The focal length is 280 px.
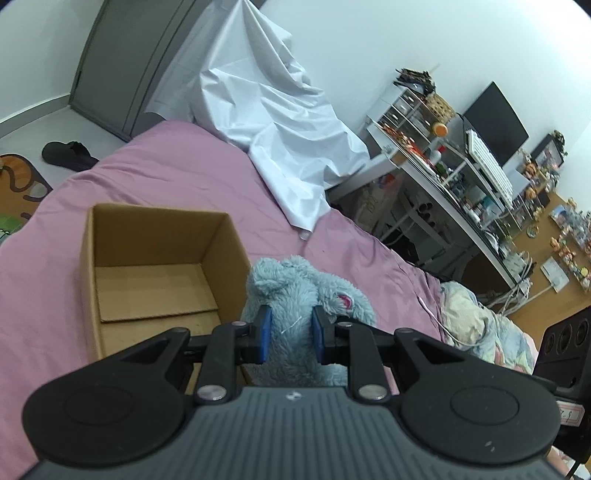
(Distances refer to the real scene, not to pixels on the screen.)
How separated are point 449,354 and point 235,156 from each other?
57.6cm

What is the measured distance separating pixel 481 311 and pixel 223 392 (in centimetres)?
78.5

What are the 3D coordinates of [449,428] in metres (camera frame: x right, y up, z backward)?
(0.033, -0.038, -0.041)

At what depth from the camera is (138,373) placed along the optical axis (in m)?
0.060

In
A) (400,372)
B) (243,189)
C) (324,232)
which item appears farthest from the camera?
(324,232)

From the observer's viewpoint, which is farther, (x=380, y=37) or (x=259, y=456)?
(x=380, y=37)

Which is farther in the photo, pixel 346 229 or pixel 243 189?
pixel 346 229

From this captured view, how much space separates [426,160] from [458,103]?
0.324m

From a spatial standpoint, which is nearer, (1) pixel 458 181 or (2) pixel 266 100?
(2) pixel 266 100

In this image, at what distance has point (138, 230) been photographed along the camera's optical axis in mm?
252

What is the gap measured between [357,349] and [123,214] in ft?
0.799

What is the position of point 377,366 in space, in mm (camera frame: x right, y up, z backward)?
(24, -34, -70)

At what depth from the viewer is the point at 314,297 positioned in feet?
0.499

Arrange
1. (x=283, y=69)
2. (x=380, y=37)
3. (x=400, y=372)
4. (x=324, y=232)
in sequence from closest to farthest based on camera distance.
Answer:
(x=400, y=372) → (x=324, y=232) → (x=283, y=69) → (x=380, y=37)

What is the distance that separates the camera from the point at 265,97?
714mm

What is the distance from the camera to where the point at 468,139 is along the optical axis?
0.797 meters

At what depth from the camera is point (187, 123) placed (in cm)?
55.9

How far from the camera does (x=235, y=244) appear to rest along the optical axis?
28.2cm

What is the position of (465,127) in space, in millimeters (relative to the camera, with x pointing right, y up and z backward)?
(670, 459, -838)

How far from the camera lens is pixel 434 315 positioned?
0.648 meters

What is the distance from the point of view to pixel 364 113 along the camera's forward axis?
96.3 cm

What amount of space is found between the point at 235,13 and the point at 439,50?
77.5 cm

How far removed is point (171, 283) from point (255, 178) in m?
0.330
